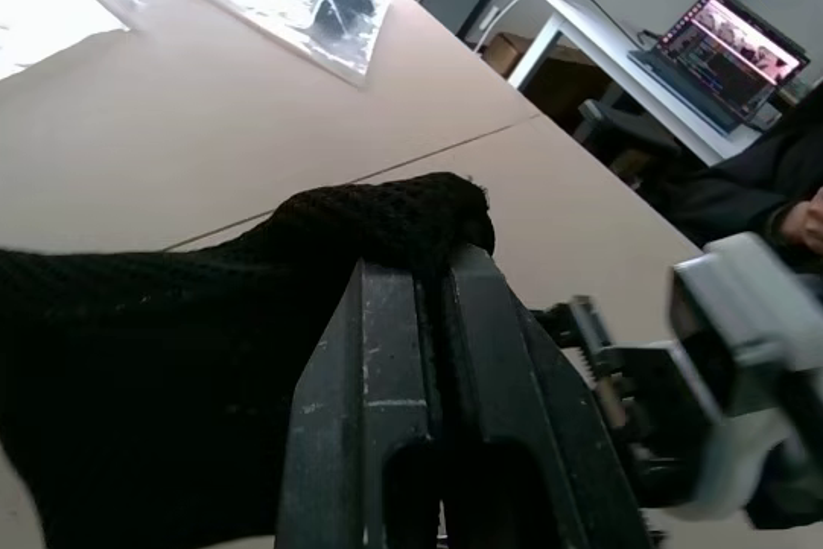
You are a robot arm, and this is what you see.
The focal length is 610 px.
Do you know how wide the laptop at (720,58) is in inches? 11.0
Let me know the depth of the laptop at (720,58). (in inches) 56.4
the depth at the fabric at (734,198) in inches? 36.7
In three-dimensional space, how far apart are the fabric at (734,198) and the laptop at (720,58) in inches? 26.5
